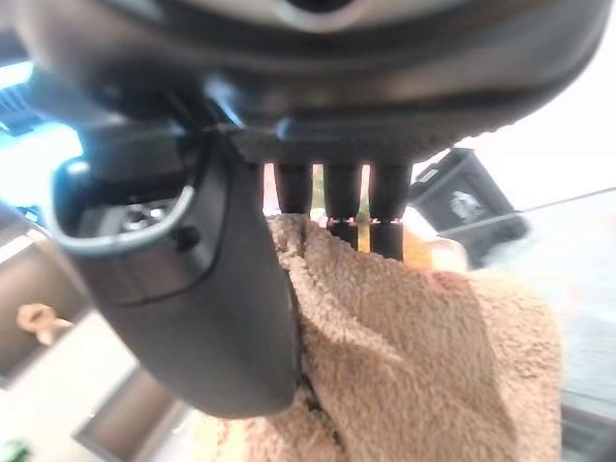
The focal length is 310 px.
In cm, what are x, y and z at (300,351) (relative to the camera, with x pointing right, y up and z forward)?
(-0.2, -3.2, 8.2)

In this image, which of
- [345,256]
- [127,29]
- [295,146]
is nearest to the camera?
[127,29]

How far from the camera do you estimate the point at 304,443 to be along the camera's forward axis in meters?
0.076

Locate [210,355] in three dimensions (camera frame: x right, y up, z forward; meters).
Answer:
(-0.020, -0.025, 0.062)

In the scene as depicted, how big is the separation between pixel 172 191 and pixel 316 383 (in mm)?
60

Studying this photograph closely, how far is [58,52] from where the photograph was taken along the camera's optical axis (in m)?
0.045

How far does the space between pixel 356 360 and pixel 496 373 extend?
38mm

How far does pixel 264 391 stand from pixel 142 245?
4.6 cm

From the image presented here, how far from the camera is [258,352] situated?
0.218ft

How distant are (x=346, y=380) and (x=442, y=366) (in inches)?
1.01

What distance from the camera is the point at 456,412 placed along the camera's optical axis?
7.4 cm

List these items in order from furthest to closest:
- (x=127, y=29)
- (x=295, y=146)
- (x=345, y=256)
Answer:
(x=345, y=256), (x=295, y=146), (x=127, y=29)

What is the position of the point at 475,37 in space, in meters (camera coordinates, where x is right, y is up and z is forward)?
(0.025, 0.029, 0.046)

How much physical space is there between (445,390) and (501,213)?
90.3cm

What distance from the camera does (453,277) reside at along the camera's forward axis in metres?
0.089

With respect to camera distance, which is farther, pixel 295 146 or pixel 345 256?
pixel 345 256

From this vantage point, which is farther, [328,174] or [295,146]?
[328,174]

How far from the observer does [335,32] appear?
45 millimetres

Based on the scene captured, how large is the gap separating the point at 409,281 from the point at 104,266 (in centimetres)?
7.4

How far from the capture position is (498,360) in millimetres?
81

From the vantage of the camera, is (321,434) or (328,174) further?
(328,174)

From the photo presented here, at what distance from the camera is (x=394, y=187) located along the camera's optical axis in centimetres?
11.8

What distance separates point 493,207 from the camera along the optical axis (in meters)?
0.823
